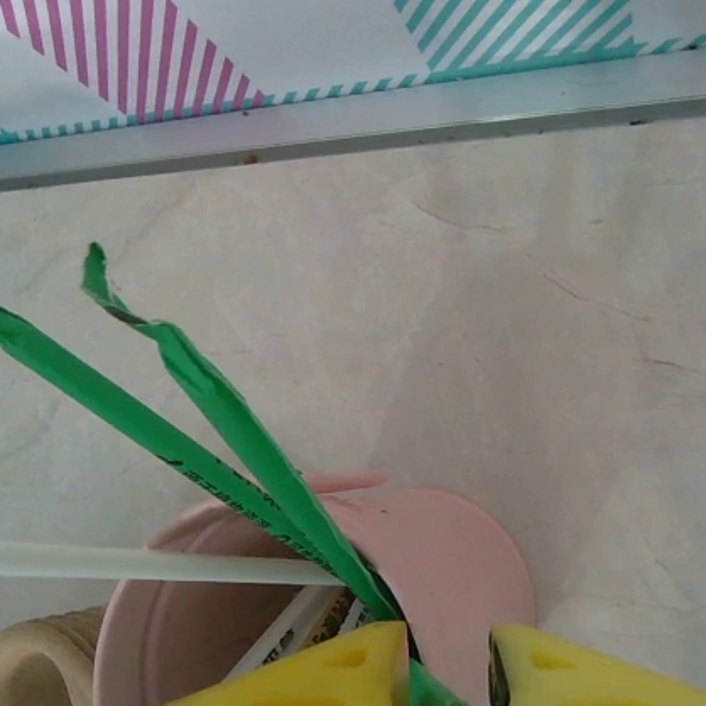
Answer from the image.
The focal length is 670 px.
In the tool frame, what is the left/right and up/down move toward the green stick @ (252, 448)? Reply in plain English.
It's 1.1 inches to the left and 0.9 inches up in the gripper's frame.

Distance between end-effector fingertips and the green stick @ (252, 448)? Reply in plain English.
I'd put it at 1.6 inches.

